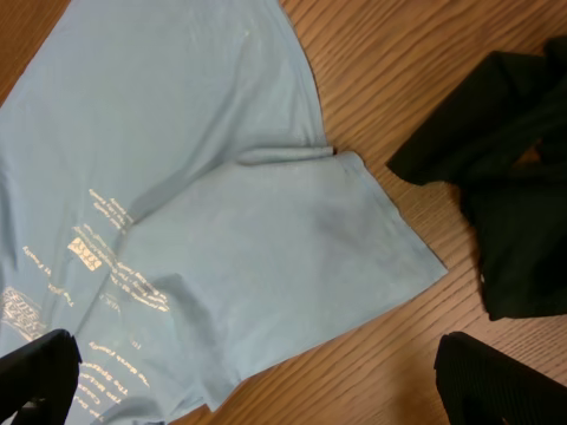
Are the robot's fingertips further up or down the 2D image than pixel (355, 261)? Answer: down
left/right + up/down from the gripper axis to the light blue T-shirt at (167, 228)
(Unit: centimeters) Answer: 9.5 centimetres to the left; 11.1 centimetres down
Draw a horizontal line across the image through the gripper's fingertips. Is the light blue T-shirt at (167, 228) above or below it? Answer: above
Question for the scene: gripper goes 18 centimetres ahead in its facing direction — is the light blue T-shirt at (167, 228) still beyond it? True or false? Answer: true
